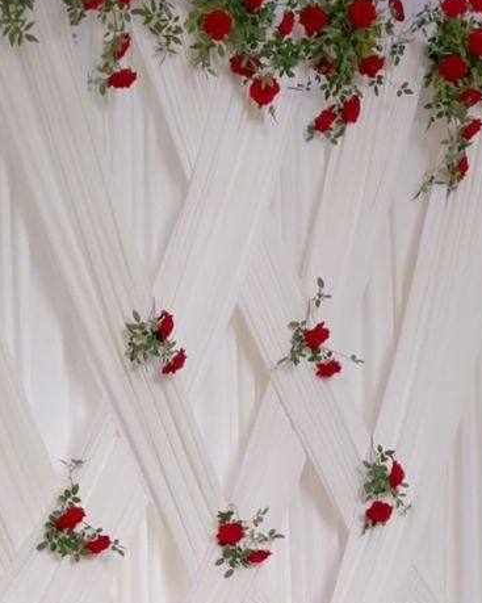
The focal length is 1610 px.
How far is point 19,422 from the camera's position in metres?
4.63

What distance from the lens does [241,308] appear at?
523 centimetres

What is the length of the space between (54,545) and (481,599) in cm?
182

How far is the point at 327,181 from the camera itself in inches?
216

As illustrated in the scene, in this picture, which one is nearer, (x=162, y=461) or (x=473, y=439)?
(x=162, y=461)

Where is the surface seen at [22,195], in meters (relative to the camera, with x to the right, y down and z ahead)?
(-0.66, -0.32, 4.84)

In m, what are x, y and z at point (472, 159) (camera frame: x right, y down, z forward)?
(0.83, -0.51, 5.87)

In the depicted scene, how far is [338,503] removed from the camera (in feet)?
17.6

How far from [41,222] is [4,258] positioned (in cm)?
15

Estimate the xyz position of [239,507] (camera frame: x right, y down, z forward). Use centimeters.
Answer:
(0, 66, 511)

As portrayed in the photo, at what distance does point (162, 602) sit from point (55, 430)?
648 millimetres

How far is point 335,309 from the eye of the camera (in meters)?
5.44

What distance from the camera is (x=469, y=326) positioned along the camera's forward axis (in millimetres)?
5791

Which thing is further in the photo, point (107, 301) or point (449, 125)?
point (449, 125)

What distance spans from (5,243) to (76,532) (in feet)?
2.93

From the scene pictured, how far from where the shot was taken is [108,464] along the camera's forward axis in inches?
191

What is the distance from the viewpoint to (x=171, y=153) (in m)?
5.18

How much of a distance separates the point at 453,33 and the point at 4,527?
2.43m

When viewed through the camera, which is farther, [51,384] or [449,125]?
[449,125]

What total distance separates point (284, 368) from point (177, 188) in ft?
2.24

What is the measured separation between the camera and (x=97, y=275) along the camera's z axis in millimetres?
4885
